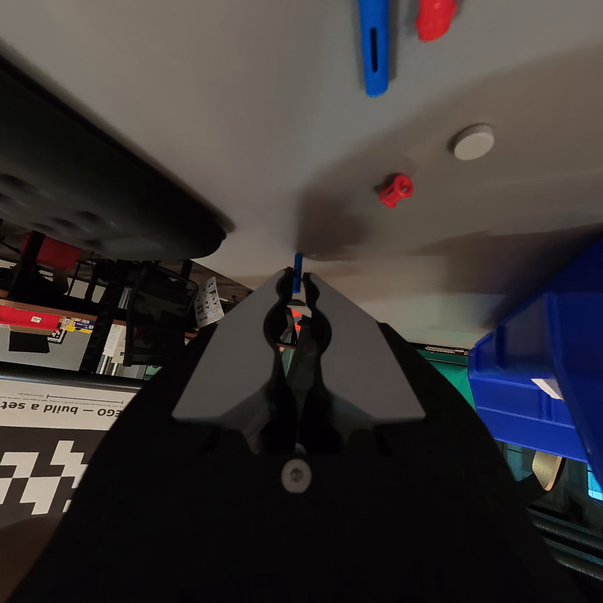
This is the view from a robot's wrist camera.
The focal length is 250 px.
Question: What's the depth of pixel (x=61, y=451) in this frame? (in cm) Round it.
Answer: 40 centimetres

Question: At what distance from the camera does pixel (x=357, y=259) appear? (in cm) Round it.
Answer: 15 centimetres

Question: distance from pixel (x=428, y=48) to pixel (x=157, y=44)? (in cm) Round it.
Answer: 6 centimetres

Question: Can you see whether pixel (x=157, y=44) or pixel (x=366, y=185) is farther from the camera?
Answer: pixel (x=366, y=185)

